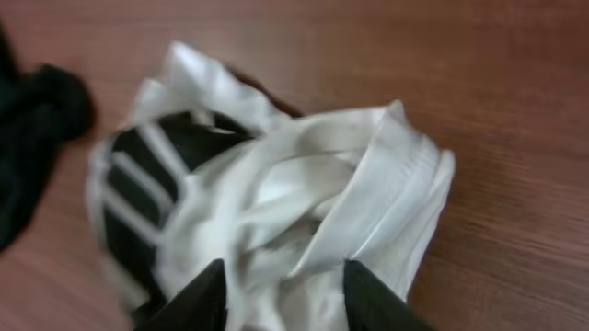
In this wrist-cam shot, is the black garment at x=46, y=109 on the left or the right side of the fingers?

Left.

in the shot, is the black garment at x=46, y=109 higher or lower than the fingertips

Higher.

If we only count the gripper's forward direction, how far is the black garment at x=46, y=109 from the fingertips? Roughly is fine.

About 20 cm.

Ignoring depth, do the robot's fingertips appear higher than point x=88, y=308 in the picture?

Yes.

